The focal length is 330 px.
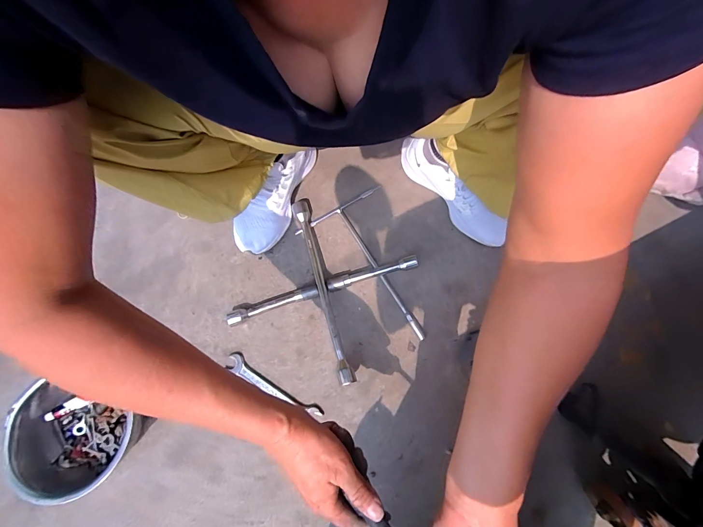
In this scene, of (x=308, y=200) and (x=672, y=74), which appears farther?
(x=308, y=200)

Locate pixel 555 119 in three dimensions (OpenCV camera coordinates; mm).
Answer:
(118, -83, 193)

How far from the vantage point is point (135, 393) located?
0.258 metres

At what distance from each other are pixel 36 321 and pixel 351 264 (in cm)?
45.3

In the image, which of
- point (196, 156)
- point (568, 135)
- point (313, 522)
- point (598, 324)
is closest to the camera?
point (568, 135)

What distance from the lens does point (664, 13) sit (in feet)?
0.463

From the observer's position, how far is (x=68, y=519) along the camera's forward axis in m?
0.500

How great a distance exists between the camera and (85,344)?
23.1 centimetres

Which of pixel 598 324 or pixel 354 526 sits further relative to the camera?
pixel 354 526

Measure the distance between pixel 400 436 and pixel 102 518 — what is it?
465mm

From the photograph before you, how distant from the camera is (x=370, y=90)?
0.221 m

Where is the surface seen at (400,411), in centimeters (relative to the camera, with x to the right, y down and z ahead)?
(8.0, 24.0, 53.9)

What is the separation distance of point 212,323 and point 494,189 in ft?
1.660

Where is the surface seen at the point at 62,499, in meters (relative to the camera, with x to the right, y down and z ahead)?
(-0.386, 0.315, 0.446)

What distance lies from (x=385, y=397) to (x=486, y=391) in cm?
28.5

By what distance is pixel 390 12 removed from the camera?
0.187 metres

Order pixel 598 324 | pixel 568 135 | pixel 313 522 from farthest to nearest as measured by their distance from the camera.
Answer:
pixel 313 522
pixel 598 324
pixel 568 135

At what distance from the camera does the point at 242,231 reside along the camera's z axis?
0.600 metres

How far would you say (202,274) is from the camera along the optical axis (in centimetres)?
62.3

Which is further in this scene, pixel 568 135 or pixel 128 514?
pixel 128 514

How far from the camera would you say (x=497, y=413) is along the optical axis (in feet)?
0.909

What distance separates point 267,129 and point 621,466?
67.0 centimetres

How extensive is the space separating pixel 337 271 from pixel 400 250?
0.125 meters
